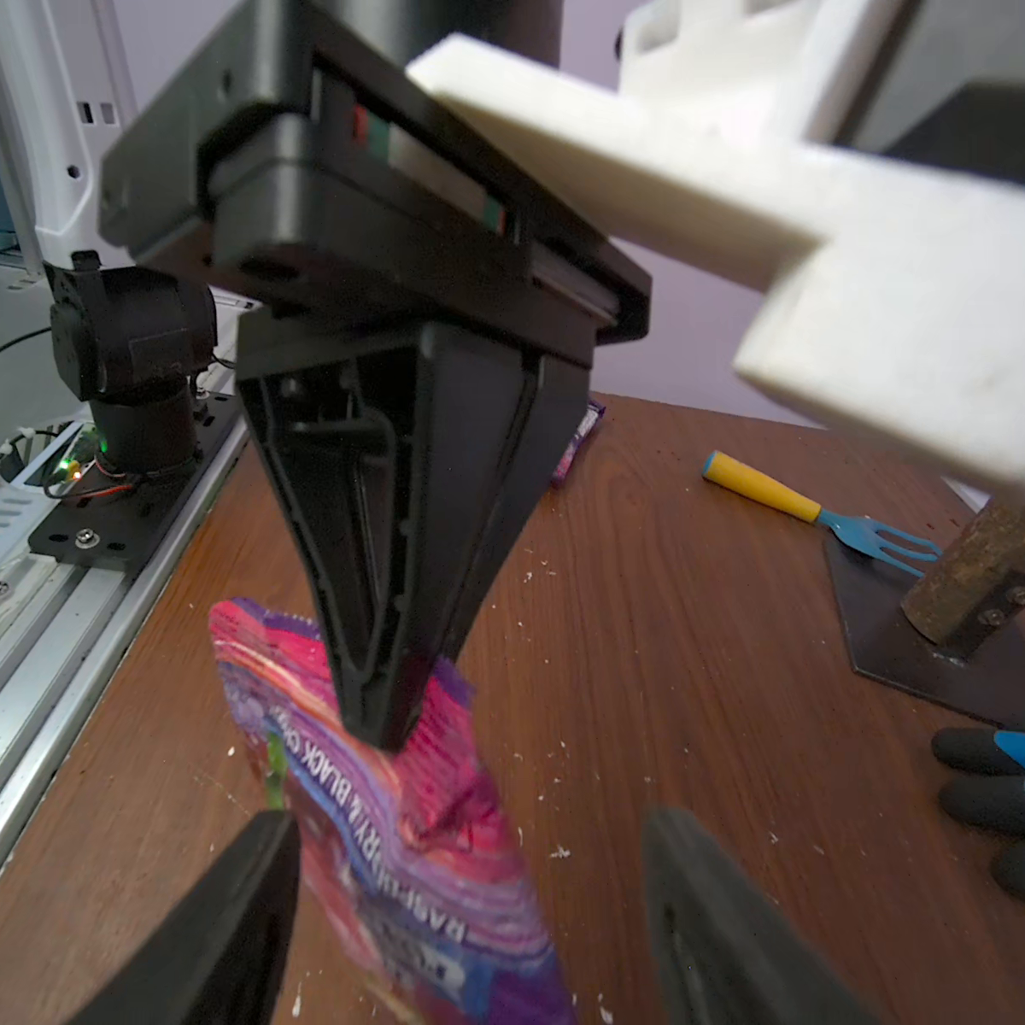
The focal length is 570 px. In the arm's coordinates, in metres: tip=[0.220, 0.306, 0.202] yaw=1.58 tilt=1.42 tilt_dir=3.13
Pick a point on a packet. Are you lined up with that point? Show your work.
Packet: pixel (401, 852)
Spot straight below the gripper: (424, 932)
Gap right in the picture ≈ -0.006 m
Gap up in the picture ≈ 0.010 m
Picture right, in the arm's axes = (cos(yaw), sin(yaw)) = (cos(1.58), sin(1.58)) = (-0.009, 1.000)
Picture up, in the arm's axes = (-sin(yaw), cos(yaw)) = (-1.000, -0.009)
Move = gap right × picture right + gap up × picture up = -0.006 × (-0.009, 1.000) + 0.010 × (-1.000, -0.009) = (-0.010, -0.006) m
Goal = tip + move = (0.220, 0.306) + (-0.010, -0.006) = (0.210, 0.300) m
Length of the move = √((-0.010)² + (-0.006)²) = 0.012 m
Lined up (within 0.02 m)? 0.012 < 0.02, so yes
